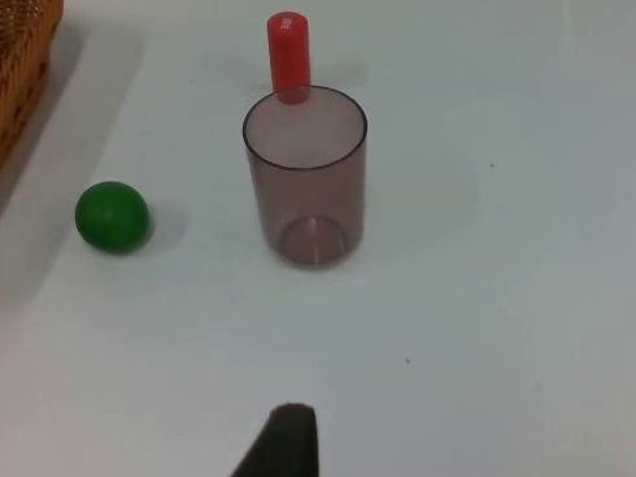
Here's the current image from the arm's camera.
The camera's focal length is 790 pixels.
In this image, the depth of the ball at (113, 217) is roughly 48.7 cm.
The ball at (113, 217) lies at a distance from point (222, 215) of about 7.4 cm.
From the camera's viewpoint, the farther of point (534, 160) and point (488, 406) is point (534, 160).
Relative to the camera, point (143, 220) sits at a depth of 50.1 cm.
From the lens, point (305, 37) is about 56.4 cm away.
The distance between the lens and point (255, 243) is 51.2 cm.
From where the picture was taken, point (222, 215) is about 53.0 cm away.
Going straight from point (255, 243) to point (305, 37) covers 15.8 cm.
